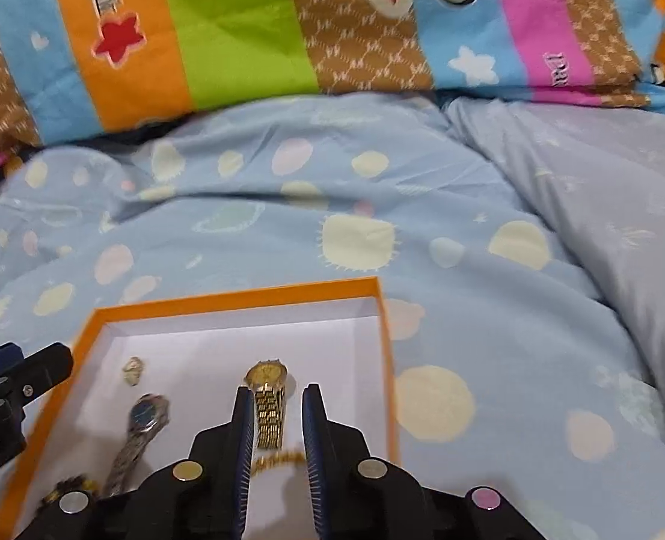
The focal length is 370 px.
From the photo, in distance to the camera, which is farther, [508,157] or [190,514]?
[508,157]

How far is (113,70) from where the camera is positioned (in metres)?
0.355

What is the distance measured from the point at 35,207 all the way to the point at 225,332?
0.435 metres

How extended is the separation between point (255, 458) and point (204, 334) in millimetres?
101

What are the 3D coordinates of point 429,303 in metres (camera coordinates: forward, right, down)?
(0.234, 0.062, 0.020)

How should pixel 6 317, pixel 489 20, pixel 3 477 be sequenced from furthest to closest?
1. pixel 489 20
2. pixel 6 317
3. pixel 3 477

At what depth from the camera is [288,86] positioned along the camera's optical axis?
0.404 m

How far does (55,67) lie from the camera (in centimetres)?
34.0

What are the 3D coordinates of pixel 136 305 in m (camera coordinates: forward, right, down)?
(0.233, -0.135, 0.023)

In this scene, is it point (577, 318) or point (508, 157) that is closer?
point (577, 318)

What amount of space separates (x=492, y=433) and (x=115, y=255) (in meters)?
0.360

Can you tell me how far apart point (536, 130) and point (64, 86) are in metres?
0.581

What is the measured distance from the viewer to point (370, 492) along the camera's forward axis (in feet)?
0.219

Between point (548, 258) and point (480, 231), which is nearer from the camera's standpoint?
point (548, 258)

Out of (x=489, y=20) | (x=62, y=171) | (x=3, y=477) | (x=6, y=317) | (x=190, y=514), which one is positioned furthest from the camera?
(x=62, y=171)

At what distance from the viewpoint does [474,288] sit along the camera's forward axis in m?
0.233

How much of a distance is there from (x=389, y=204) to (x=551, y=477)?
231 mm

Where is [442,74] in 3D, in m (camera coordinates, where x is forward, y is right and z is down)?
(0.414, 0.146, -0.248)

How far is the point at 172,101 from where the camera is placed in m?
0.391

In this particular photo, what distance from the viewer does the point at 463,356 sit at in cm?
19.9

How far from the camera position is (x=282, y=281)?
10.77 inches

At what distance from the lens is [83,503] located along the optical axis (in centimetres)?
5.0

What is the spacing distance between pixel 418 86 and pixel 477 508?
0.457 metres
